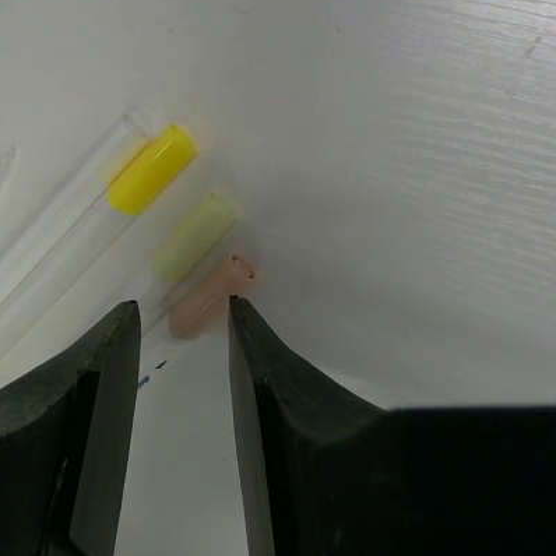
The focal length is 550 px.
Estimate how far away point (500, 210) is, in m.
0.143
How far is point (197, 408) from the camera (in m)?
0.186
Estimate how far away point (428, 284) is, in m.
0.153
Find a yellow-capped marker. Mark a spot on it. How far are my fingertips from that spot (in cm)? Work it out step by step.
Where the fingertips would meet: at (183, 313), depth ≈ 14.9 cm
Yellow-capped marker: at (154, 168), depth ≈ 16.8 cm
Ahead = object depth - fingertip depth = 16.8 - 14.9 = 1.9 cm
Right of the fingertips ≈ -0.9 cm
Down from the fingertips ≈ -4.1 cm
Straight-line distance = √(ahead² + right² + down²) = √(1.9² + (-0.9)² + (-4.1)²) = 4.6 cm
